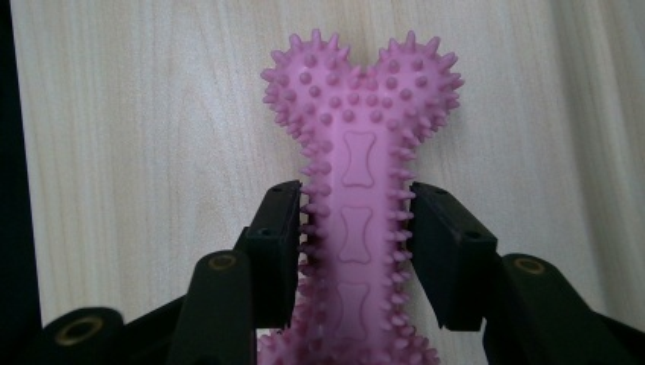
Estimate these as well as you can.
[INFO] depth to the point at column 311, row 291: 0.079 m
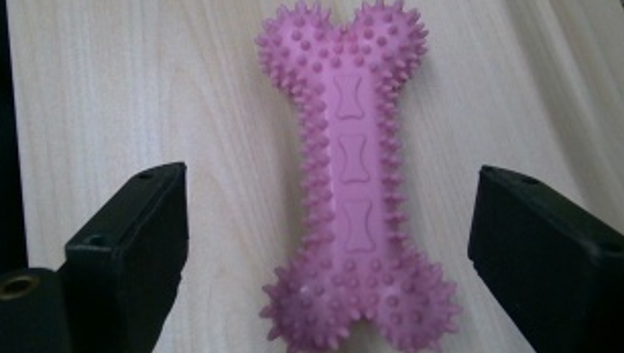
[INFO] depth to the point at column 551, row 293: 0.077 m
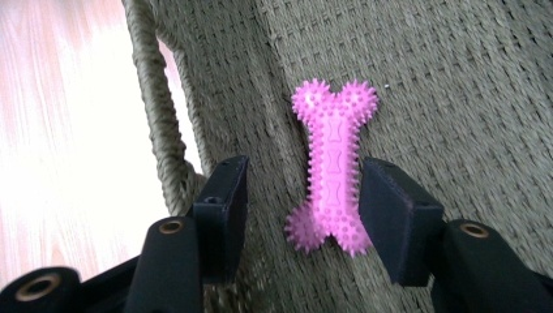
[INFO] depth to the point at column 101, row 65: 0.267 m
